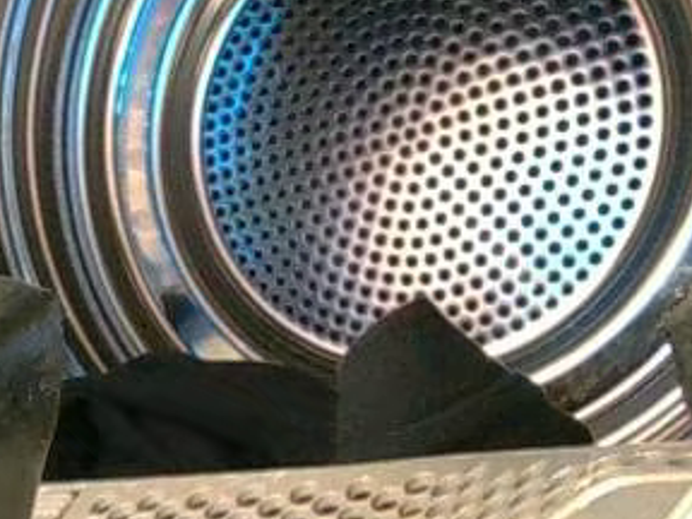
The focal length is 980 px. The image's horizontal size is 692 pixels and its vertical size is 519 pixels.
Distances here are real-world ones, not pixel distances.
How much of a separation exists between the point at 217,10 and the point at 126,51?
0.075 metres

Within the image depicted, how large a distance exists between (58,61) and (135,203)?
118mm

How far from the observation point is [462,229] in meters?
0.724

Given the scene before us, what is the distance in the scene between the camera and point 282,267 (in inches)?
29.52

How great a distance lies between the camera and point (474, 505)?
0.169 meters

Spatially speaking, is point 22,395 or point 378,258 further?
point 378,258

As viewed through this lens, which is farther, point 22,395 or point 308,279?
point 308,279

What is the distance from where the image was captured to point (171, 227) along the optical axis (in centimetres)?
74.9

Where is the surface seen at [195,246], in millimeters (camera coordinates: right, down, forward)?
(-120, -10, 753)

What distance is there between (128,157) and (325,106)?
0.154 m

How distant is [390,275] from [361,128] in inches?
4.35

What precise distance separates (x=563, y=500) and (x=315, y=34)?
24.17 inches

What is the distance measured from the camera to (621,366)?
0.667m

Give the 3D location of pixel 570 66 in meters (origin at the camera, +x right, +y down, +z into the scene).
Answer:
(0.150, -0.131, 0.694)

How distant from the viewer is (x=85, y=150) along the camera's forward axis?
2.359 feet

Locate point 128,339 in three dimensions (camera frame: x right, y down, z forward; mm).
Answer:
(-169, 62, 732)

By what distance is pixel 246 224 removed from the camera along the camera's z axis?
75.3cm

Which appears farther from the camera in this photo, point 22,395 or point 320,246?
point 320,246

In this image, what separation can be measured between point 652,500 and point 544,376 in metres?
0.564

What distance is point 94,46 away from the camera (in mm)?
714

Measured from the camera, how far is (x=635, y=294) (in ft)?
2.252
